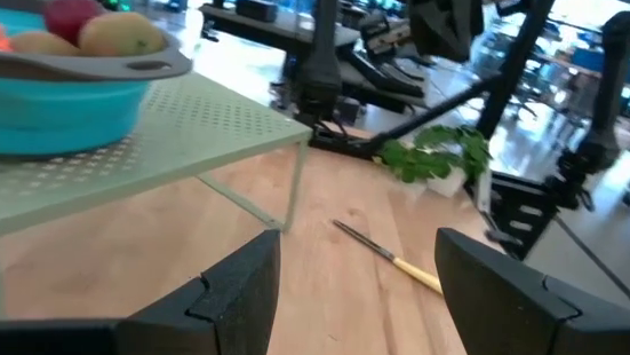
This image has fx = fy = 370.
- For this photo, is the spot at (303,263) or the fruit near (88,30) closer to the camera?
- The fruit near (88,30)
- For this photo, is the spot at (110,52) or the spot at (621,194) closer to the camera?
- The spot at (110,52)
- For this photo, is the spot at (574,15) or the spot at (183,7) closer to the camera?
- The spot at (574,15)
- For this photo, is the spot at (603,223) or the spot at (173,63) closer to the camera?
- The spot at (173,63)
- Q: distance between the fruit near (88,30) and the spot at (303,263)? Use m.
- 0.32m
